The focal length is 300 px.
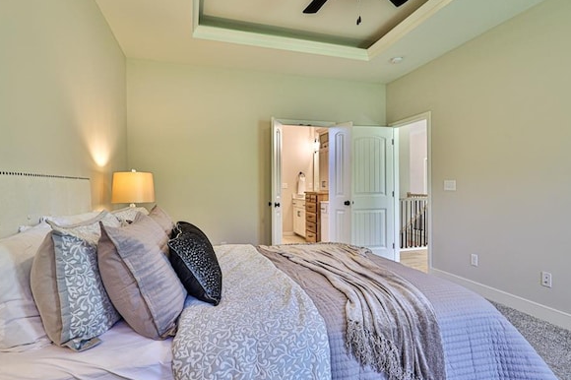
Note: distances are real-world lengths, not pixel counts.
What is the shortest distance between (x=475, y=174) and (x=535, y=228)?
32.1 inches

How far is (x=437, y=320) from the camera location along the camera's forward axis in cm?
130

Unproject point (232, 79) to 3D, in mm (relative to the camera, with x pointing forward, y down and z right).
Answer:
(4231, -1535, -728)

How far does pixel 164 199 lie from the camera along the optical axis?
4017 millimetres

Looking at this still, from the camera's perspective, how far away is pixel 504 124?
3014 millimetres

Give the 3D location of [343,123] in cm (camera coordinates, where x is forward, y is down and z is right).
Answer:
(453, -99, 86)

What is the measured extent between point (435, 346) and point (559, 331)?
2072mm

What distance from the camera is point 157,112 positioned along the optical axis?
3964 millimetres

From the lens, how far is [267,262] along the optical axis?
2.03 m

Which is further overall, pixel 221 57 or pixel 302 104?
pixel 302 104

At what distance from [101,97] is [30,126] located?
4.51ft

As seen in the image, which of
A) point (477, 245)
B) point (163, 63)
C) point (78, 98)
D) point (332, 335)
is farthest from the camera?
point (163, 63)

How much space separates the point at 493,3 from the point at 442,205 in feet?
7.13

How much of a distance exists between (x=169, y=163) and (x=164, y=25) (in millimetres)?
1659

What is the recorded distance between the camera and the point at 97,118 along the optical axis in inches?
106

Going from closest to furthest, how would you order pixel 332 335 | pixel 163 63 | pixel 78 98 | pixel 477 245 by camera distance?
pixel 332 335, pixel 78 98, pixel 477 245, pixel 163 63

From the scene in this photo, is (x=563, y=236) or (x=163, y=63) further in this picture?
(x=163, y=63)

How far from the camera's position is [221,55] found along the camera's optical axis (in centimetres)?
377

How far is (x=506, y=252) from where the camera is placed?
9.89ft

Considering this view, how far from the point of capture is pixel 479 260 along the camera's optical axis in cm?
331

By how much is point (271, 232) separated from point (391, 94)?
2.86 m

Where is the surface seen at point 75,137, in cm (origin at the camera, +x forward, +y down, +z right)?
(219, -37, -149)

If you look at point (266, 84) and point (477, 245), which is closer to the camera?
point (477, 245)
